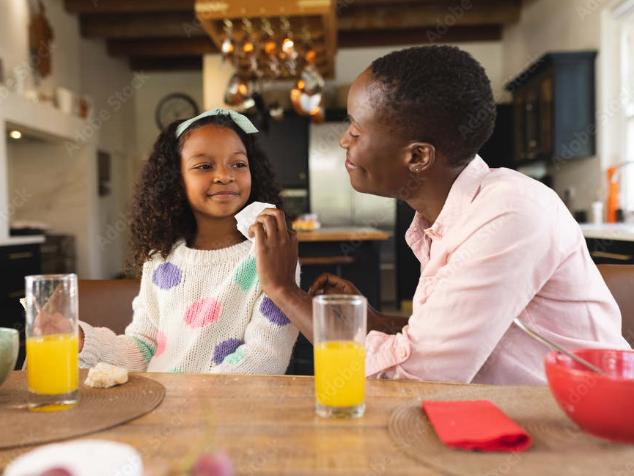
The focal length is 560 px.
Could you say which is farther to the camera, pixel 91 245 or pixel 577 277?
pixel 91 245

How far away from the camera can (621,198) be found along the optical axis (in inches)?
168

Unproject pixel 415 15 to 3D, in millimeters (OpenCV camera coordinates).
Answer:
(1119, -2526, 6390)

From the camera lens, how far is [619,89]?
4.31 m

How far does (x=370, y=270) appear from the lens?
393cm

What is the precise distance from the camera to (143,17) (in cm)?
653

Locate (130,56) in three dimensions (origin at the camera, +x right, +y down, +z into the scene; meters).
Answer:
(-2.58, -2.51, 7.66)

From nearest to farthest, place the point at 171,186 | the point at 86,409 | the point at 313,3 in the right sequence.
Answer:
the point at 86,409, the point at 171,186, the point at 313,3

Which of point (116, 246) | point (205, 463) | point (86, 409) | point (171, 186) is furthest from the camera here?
point (116, 246)

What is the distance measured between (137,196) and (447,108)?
991 millimetres

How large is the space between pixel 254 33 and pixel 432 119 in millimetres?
3777

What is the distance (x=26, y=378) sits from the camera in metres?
0.92

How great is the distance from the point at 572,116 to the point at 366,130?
4.04m

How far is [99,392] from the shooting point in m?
0.82

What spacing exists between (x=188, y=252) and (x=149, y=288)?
0.45 feet

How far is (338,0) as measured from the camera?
5843mm

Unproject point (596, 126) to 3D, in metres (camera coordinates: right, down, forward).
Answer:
(2.20, -0.88, 4.50)

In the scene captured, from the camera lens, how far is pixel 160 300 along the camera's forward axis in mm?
1425

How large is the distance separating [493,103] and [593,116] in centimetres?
399

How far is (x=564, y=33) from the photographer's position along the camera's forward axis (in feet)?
16.9

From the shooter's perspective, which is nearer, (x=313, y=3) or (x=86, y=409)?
(x=86, y=409)

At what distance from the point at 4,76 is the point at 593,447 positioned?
5450mm

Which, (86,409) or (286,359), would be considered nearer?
(86,409)
